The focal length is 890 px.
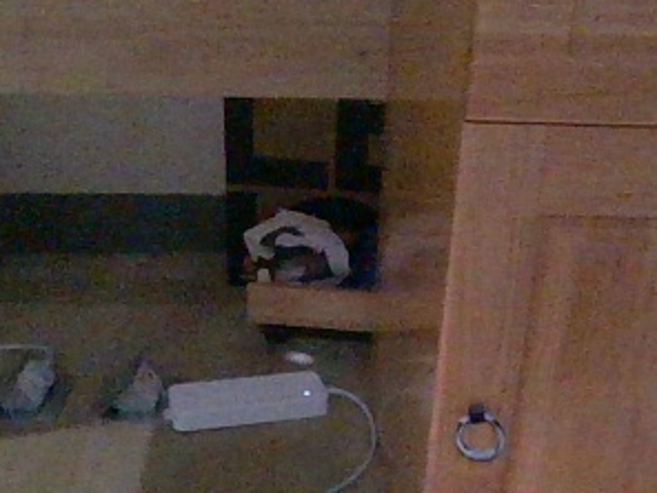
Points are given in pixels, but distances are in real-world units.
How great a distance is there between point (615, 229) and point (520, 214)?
0.074 metres

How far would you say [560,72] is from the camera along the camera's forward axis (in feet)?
2.001

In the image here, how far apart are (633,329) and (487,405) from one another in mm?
129

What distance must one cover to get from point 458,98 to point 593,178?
0.113 meters

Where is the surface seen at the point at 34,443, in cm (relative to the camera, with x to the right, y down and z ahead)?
(-36.0, 24.0, 105.8)

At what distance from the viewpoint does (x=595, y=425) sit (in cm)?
71.7

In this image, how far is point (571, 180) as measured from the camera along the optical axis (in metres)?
0.642

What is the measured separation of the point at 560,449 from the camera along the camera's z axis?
72.4 cm

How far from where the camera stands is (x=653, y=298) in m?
0.682

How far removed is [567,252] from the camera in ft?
2.181

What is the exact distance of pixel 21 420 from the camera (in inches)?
43.00

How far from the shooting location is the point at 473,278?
66.8 centimetres

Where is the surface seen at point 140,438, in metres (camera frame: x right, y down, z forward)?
(-0.233, 0.238, 1.079)

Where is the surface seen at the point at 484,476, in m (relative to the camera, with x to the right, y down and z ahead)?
(0.132, 0.194, 0.733)

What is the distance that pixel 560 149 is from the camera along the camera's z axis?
63.2cm

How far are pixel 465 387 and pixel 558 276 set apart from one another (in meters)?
0.115
